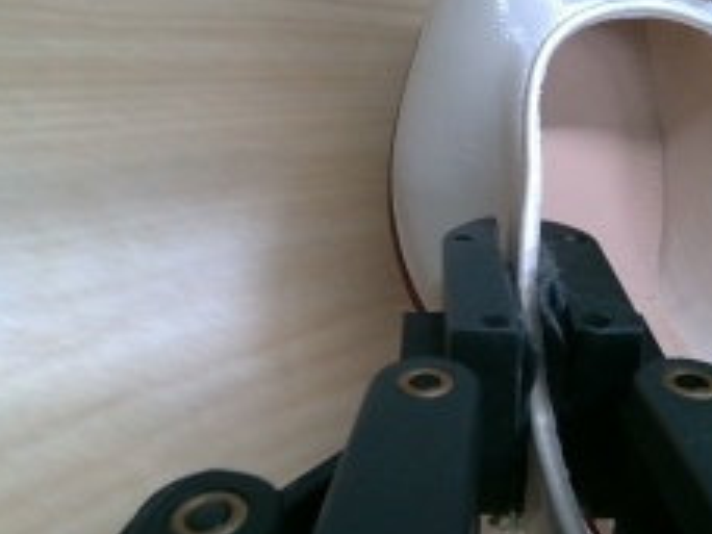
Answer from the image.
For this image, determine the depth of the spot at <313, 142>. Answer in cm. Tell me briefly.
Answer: Somewhere near 18.4 cm.
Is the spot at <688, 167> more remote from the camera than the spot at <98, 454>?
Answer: Yes
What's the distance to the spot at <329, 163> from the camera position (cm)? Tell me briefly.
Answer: Close to 18.4 cm.
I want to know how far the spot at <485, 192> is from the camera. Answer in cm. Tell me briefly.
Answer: Estimated at 12.0 cm.
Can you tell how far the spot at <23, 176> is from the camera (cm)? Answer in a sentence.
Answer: It's 15.5 cm away.
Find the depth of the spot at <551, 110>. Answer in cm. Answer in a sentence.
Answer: It's 17.2 cm away.
